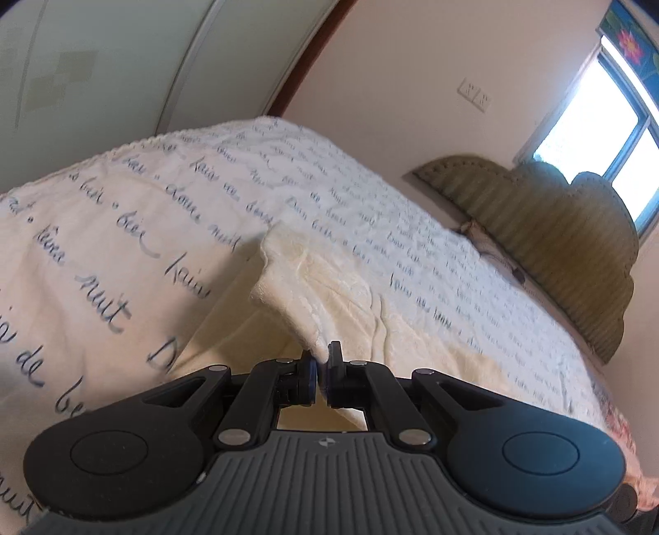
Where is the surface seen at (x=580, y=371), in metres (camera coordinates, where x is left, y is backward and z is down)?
(-0.827, -0.704, 0.306)

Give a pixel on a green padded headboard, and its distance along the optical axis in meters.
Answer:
(547, 230), 1.333 meters

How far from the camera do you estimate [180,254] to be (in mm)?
219

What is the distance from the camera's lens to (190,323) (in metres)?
0.187

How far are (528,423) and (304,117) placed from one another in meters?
1.620

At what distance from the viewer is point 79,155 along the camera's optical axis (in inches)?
18.57

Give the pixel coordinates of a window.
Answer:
(609, 136)

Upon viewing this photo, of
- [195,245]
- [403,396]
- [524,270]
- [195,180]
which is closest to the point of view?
[403,396]

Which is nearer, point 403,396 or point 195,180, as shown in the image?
point 403,396

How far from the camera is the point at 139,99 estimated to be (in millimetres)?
548

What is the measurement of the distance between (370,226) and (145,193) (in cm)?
34.1

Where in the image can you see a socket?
[473,95]

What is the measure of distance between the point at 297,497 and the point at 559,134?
1860mm

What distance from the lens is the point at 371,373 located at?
9.6cm

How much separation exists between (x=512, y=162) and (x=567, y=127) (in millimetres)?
453

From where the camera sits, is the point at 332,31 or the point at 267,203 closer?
the point at 267,203

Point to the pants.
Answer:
[288,268]

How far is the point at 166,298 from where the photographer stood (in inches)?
7.34

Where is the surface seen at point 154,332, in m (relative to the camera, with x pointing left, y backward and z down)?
(0.106, -0.167, 0.034)

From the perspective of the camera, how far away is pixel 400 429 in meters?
0.063

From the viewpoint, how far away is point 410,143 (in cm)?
136.9
